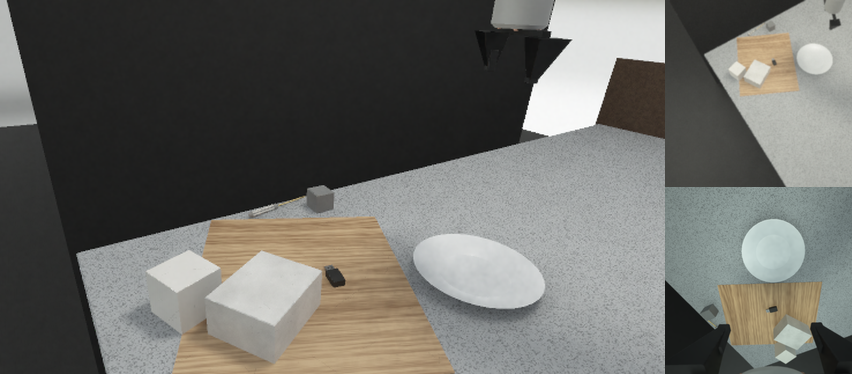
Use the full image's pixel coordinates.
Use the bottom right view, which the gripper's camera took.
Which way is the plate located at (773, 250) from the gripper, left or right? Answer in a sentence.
In this image, the plate located at (773, 250) sits on the gripper's right.
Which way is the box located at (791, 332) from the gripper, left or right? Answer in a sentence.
In this image, the box located at (791, 332) sits on the gripper's right.
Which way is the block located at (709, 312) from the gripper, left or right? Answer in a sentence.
In this image, the block located at (709, 312) sits on the gripper's left.
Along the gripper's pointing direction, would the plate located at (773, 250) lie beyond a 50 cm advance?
no
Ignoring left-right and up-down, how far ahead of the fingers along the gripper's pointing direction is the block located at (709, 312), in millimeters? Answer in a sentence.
Along where the gripper points, the separation between its tips and the block located at (709, 312) is 225 mm.
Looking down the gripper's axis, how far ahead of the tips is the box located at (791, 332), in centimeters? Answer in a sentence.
Ignoring sideways offset, the box located at (791, 332) is ahead of the fingertips along the tool axis by 20.7 cm.
